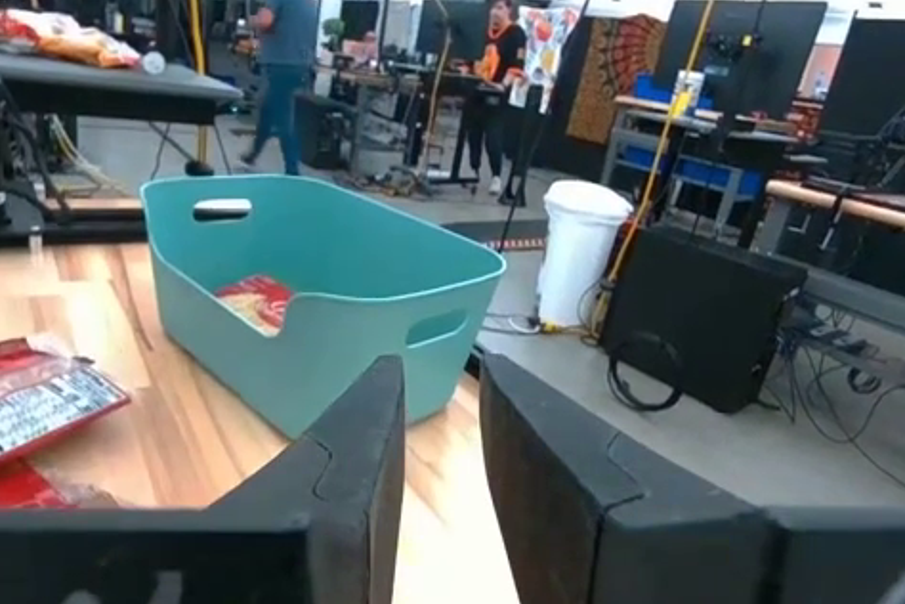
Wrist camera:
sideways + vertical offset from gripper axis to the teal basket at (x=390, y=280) left by 1.0 cm; down by 14.8 cm
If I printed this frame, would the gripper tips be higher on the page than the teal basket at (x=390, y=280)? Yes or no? no
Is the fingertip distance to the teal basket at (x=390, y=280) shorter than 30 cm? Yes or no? no
